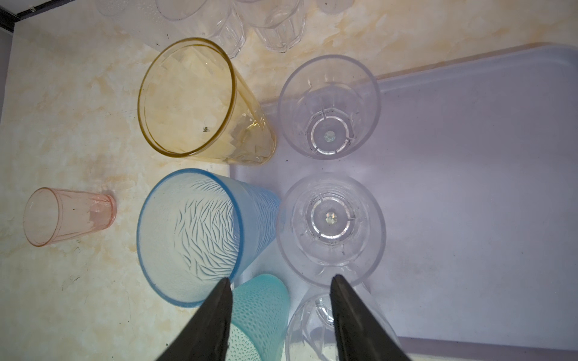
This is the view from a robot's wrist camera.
In this wrist-cam shot, is the pale-lavender tray @ 469,187 on the left or the right side of the fingers? Reply in plain English.
Aligning the TCP with the pale-lavender tray @ 469,187 requires a shift to the right.

Along the tool's pointing axis, how far past the tip is the pale-lavender tray @ 469,187 in inches? A rough figure will do. Reply in plain English.
The forward distance from the fingertips along the gripper's pointing direction to the pale-lavender tray @ 469,187 is 5 in.

